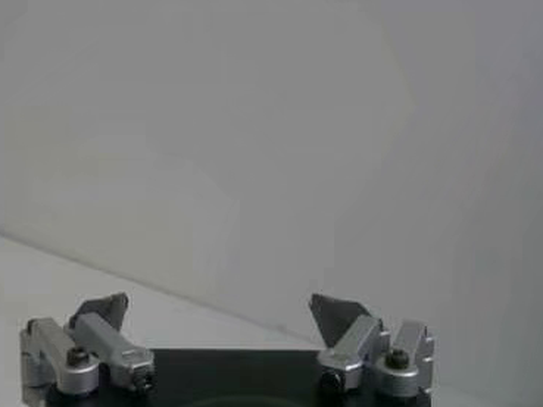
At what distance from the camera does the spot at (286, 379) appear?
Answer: Somewhere near 15.6cm.
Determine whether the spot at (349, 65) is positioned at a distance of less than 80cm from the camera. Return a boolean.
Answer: True
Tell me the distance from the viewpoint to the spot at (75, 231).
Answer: Approximately 53.0cm.
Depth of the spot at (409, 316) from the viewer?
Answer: 50.6cm from the camera.
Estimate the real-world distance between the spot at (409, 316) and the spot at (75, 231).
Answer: roughly 36.9cm
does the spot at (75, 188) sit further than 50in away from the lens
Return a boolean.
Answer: False
